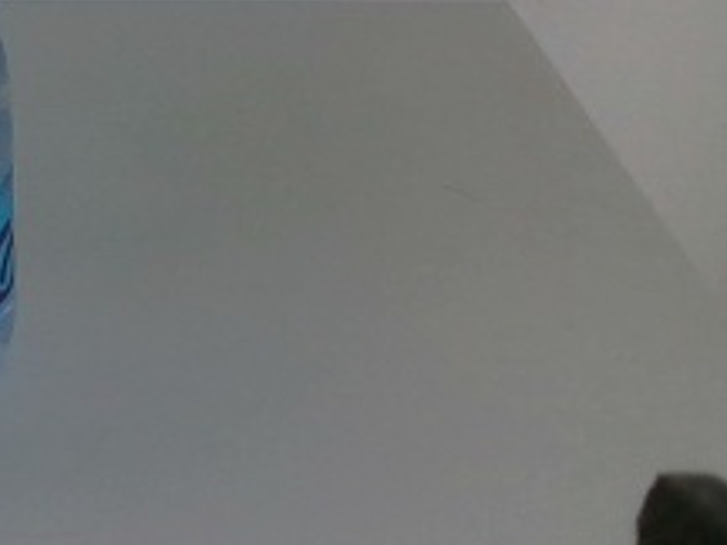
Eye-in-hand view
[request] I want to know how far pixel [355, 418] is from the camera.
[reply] I'd estimate 42.8 cm.
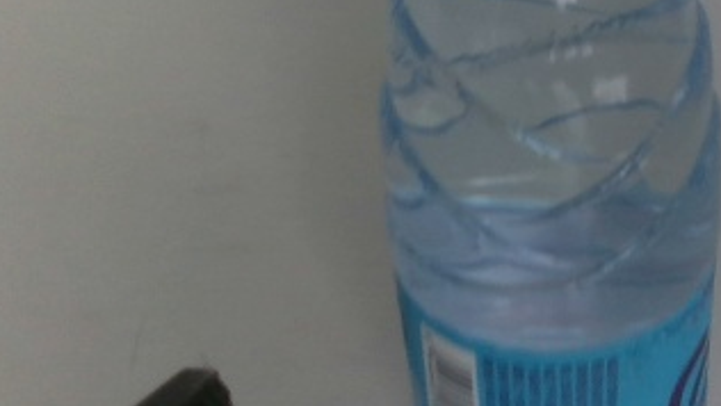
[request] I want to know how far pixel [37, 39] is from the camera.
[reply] I'd estimate 46.7 cm.
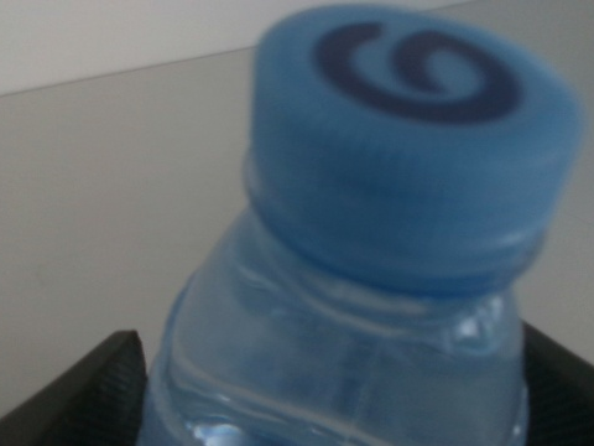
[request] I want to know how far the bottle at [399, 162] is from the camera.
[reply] I'd estimate 32.9 cm.
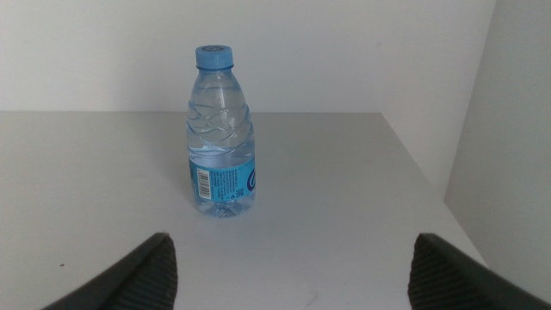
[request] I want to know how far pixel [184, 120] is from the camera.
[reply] I'd estimate 63.0 cm.
